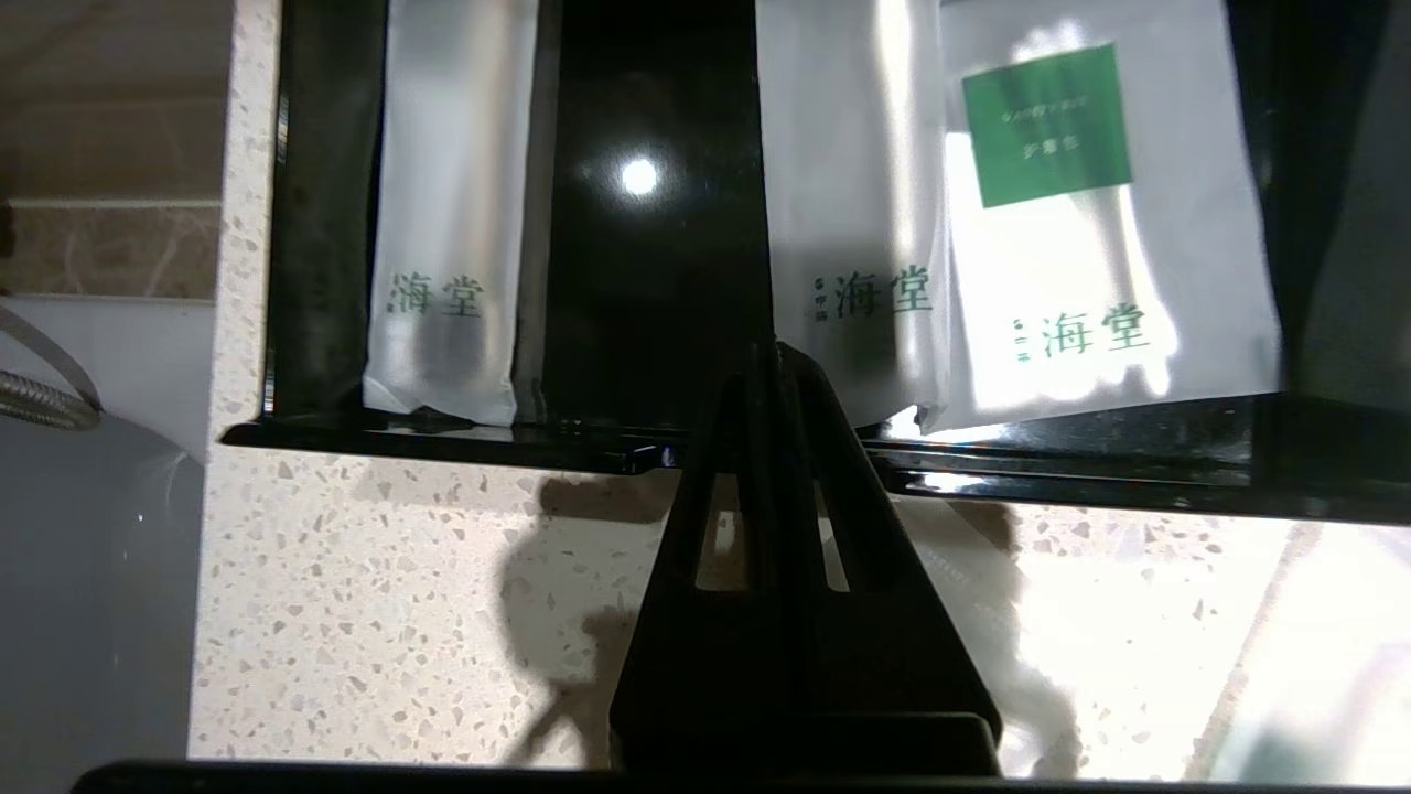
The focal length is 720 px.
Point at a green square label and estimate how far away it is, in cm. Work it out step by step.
Pixel: (1041, 103)
Opposite edges: (1036, 60), (1061, 193)
Size in pixels = sqrt((1061 - 1036)^2 + (193 - 60)^2) = 135 px
Physical size: about 2.8 cm
Depth = focal length * physical size / size in pixels = 720 * 2.8 / 135 = 14.9 cm
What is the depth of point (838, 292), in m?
0.146
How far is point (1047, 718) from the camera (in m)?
0.160
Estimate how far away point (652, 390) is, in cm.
17.5
